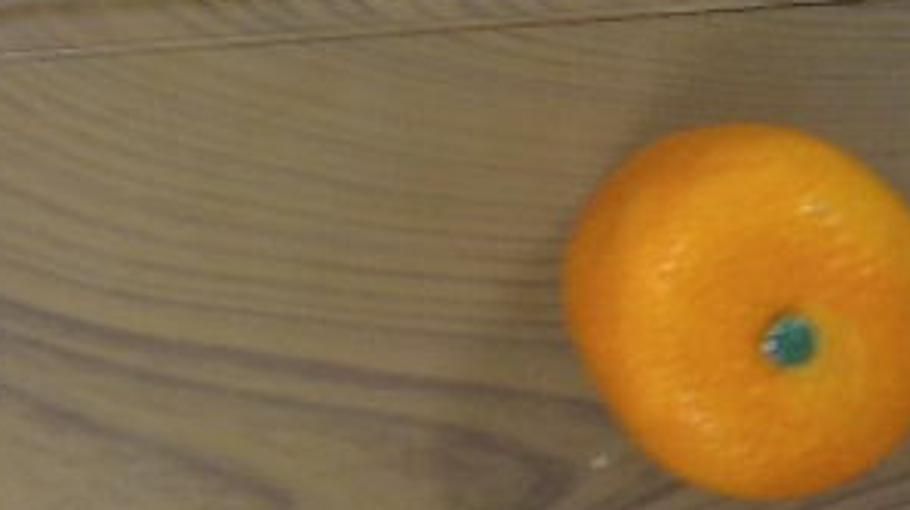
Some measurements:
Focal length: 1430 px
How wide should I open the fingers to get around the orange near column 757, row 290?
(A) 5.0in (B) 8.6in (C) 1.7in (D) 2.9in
D
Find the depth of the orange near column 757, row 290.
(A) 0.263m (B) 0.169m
A
